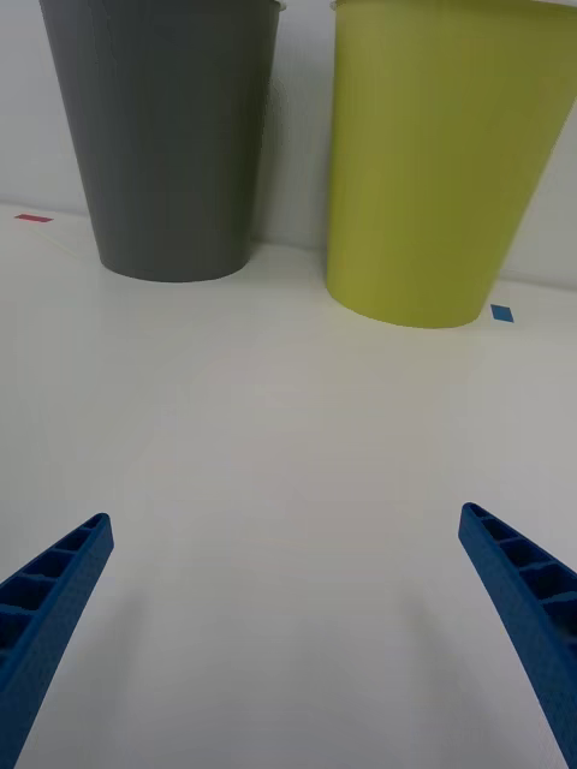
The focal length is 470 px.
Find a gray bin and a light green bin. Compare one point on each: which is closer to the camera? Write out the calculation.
Gray bin: pixel (170, 132), depth ≈ 37.6 cm
Light green bin: pixel (440, 156), depth ≈ 33.4 cm
Compare the depths: 33.4 < 37.6
Answer: light green bin
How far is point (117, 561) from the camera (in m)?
0.199
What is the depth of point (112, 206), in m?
0.420
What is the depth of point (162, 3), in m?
0.322
